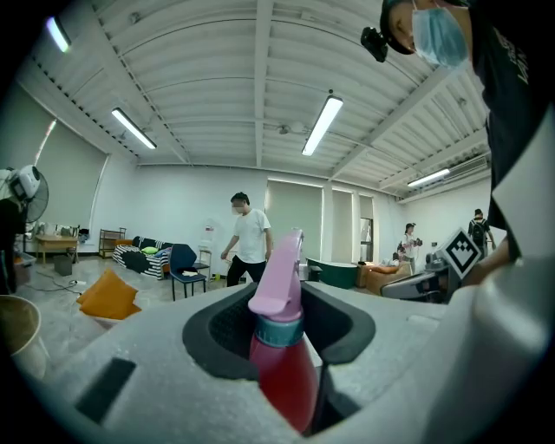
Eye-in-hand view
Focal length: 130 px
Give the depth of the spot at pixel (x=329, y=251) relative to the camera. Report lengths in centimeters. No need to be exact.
335 centimeters.
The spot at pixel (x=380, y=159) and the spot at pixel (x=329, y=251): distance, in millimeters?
2666 millimeters.
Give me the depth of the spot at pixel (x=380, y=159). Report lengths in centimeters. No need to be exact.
246 centimeters.
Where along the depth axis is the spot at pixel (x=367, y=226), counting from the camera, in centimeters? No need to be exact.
384 centimeters.
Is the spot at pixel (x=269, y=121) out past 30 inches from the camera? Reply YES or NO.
YES.
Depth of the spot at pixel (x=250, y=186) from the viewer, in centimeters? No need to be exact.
329 centimeters.
